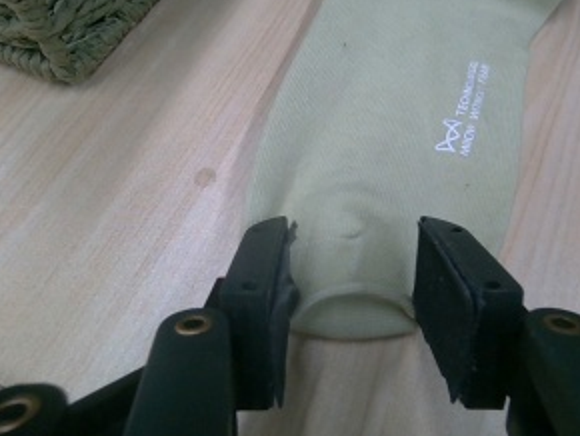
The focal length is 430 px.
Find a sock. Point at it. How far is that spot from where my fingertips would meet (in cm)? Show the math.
Where the fingertips would meet: at (352, 250), depth ≈ 11.2 cm
Sock: at (391, 143), depth ≈ 12.1 cm
Forward = object depth - fingertip depth = 12.1 - 11.2 = 0.9 cm
Right of the fingertips ≈ 1.2 cm
Down from the fingertips ≈ -3.0 cm
Straight-line distance = √(forward² + right² + down²) = √(0.9² + 1.2² + (-3.0)²) = 3.4 cm
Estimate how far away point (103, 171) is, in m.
0.12
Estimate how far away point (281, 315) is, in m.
0.08
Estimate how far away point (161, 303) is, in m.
0.11
